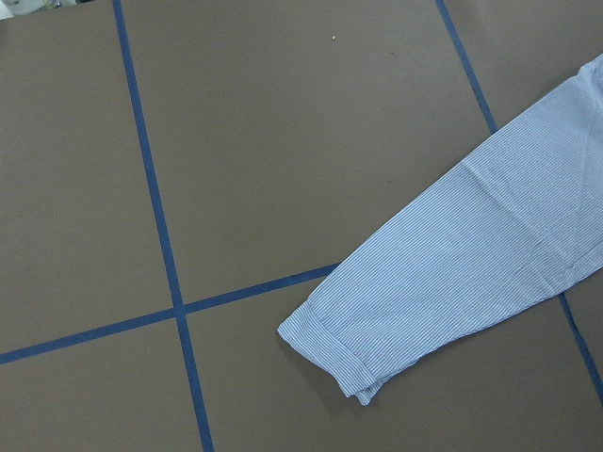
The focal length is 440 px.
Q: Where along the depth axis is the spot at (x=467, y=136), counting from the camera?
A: 520 mm
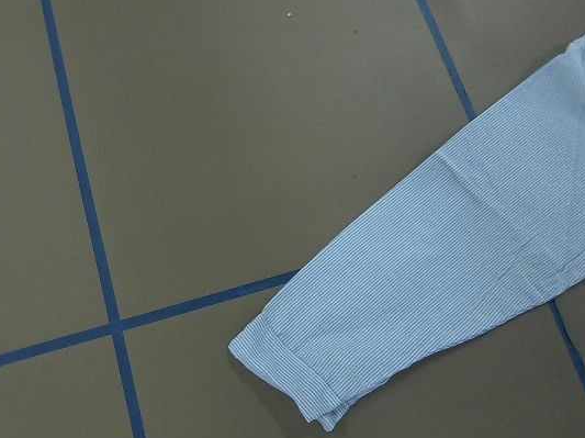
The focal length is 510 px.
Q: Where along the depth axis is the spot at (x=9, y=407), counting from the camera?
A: 427 mm
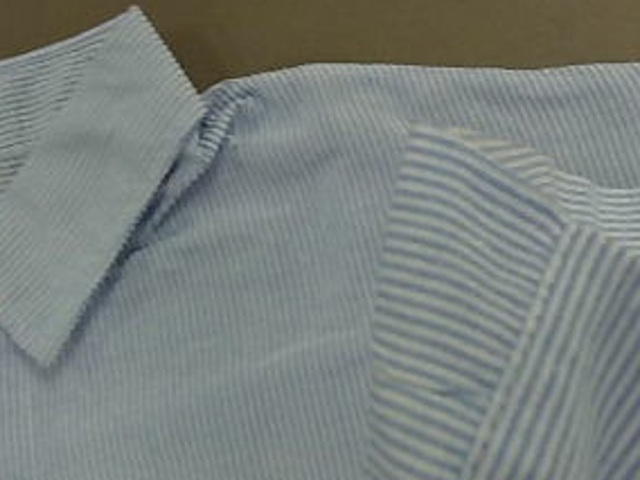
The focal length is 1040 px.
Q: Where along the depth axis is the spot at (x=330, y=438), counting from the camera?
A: 324 mm
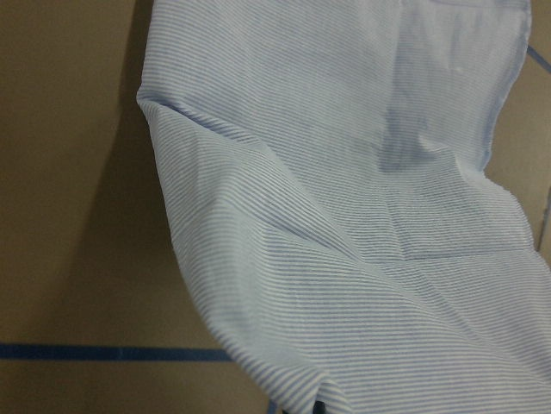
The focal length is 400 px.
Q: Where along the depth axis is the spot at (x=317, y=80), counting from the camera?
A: 316 mm
